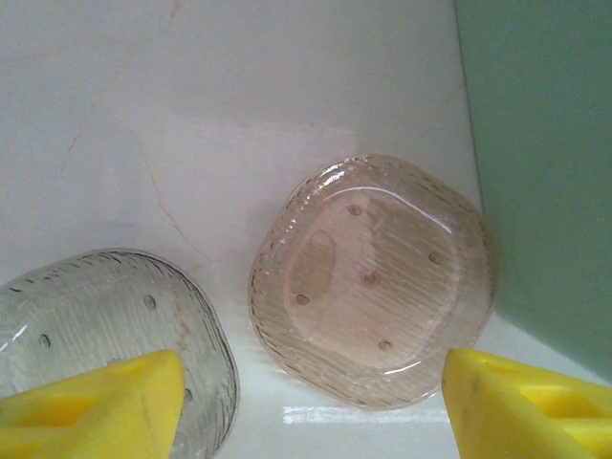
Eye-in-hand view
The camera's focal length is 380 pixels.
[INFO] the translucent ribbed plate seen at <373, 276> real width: 0.154 m.
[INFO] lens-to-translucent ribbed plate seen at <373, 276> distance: 0.242 m.
